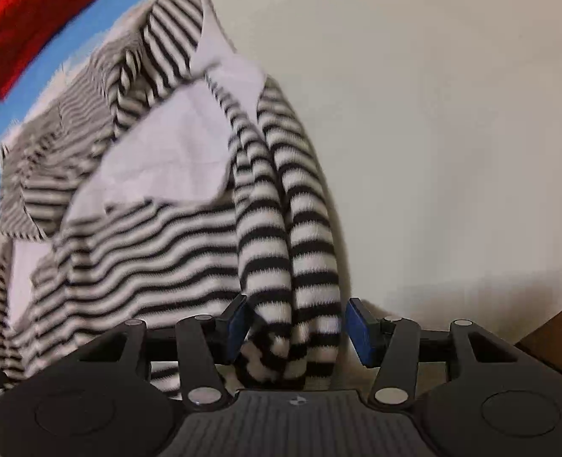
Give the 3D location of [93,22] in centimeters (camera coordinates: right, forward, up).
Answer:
(-43.3, 51.1, 46.3)

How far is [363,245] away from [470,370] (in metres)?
0.133

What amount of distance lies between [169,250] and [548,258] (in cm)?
25.8

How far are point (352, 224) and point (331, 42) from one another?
0.170 meters

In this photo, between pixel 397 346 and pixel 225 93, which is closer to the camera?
pixel 397 346

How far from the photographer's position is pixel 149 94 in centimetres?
27.7

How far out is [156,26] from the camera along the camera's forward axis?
316mm

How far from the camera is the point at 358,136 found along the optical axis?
0.689ft

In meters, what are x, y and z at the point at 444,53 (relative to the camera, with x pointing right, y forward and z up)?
(0.132, 0.206, 0.145)

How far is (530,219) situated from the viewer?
155 millimetres

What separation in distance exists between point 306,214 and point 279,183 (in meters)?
0.024

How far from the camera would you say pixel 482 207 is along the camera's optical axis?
0.169m

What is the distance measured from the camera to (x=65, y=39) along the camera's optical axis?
1.821 feet

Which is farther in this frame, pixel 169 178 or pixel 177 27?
pixel 177 27

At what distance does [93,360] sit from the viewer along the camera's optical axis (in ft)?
0.224

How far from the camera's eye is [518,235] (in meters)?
0.156

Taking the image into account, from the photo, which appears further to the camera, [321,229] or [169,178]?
[169,178]

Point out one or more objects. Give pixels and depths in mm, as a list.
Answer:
- bed [449, 123]: 190 mm
